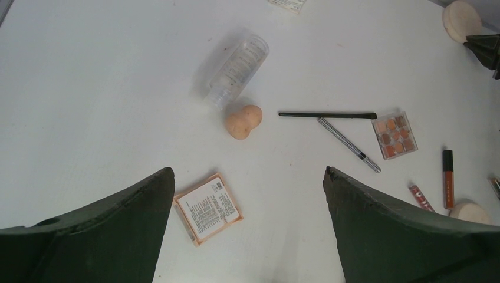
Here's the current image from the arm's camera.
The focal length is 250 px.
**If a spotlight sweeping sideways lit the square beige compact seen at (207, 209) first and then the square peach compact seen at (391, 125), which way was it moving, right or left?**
Right.

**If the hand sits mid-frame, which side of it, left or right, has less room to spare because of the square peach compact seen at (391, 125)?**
Right.

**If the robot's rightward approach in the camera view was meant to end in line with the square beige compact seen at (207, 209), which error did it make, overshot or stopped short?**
Overshot.

